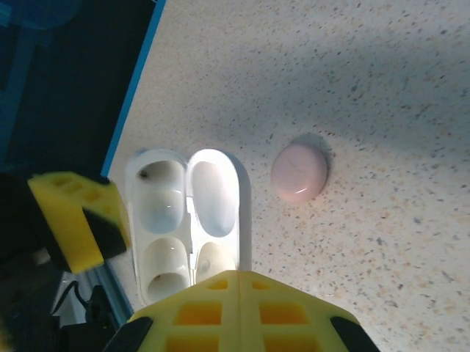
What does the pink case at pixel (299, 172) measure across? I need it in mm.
47 mm

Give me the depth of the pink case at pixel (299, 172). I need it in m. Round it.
0.22 m

